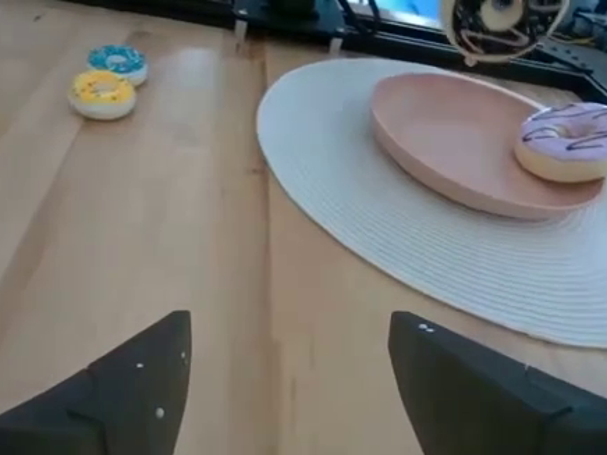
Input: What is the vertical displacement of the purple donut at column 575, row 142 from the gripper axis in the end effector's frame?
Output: 1.4 cm up
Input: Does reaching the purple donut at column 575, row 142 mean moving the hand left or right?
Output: right
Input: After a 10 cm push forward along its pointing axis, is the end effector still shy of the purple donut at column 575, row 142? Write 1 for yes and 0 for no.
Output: 1
